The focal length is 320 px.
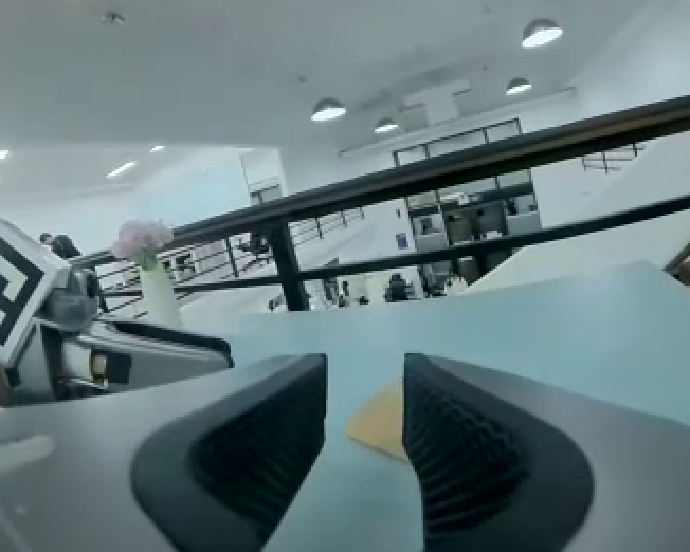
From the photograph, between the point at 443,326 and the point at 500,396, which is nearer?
the point at 500,396

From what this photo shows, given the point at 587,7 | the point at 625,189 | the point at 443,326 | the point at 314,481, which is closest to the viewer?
the point at 314,481

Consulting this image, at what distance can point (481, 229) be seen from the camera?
7178mm

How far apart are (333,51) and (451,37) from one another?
7.135 ft

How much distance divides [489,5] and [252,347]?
5.648 m

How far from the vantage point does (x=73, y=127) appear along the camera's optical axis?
8.799 ft

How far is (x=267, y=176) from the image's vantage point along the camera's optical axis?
5.813 m

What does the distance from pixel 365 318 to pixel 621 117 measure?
2.321 ft

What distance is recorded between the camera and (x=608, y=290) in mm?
425

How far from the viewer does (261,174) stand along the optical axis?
19.054 ft

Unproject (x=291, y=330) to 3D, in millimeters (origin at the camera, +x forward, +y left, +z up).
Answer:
(679, 112, -116)

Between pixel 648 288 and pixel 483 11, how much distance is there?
555.3cm

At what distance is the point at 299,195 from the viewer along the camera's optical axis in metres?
0.868

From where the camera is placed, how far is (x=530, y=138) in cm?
59.3

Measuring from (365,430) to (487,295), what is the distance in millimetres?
360

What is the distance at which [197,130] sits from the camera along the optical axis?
155.34 inches

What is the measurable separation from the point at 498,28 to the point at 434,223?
4.560 m

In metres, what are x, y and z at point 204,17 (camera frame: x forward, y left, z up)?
(2.873, 1.766, 2.983)

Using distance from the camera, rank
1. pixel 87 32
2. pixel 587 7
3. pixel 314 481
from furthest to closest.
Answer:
pixel 587 7 > pixel 87 32 > pixel 314 481

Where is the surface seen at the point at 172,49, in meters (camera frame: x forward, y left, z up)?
(3.085, 2.229, 2.697)

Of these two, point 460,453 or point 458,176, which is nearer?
point 460,453

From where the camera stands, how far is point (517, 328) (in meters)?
0.439

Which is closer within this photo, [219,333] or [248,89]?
[219,333]
